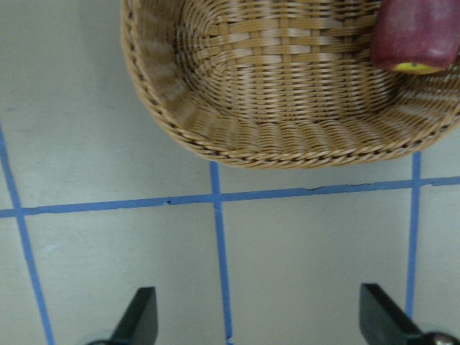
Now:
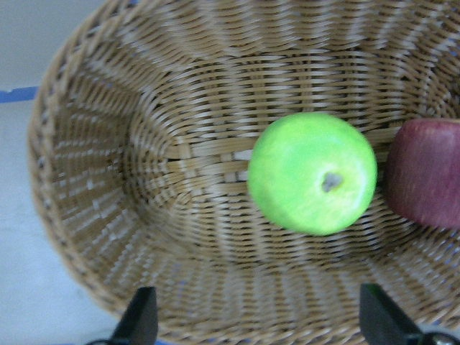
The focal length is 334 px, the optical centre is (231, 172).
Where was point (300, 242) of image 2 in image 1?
[307, 106]
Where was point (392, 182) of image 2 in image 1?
[376, 44]
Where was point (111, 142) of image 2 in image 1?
[169, 20]
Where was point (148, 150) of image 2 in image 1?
[196, 28]
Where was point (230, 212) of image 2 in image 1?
[255, 80]
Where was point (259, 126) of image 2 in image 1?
[281, 9]
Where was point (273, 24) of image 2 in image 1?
out of view
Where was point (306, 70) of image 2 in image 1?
out of view
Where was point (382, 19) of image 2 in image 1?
out of view
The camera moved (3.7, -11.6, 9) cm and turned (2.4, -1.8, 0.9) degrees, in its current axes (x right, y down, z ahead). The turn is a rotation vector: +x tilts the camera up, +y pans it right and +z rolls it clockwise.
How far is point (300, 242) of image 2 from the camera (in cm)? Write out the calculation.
Same point in image 1: (307, 106)
Lens distortion: small
Corrected for the turn = (307, 106) rotated by (-2.4, 1.8, -0.9) degrees = (317, 119)
Disparity in y = 119 - 242 = -123 px
Pixels from centre = 119 - 172 = -53 px
Depth = (focal length * move down - pixels from centre * move ahead) / disparity = (334 * (-11.6) - (-53) * 9) / (-123) = (-3874.4 - (-477)) / (-123) = -3397.4 / (-123) = 27.6 cm
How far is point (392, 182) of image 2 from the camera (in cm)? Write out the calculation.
Same point in image 1: (376, 44)
Lens distortion: small
Corrected for the turn = (376, 44) rotated by (-2.4, 1.8, -0.9) degrees = (384, 56)
Disparity in y = 56 - 182 = -126 px
Pixels from centre = 56 - 172 = -116 px
Depth = (focal length * move down - pixels from centre * move ahead) / disparity = (334 * (-11.6) - (-116) * 9) / (-126) = (-3874.4 - (-1044)) / (-126) = -2830.4 / (-126) = 22.5 cm
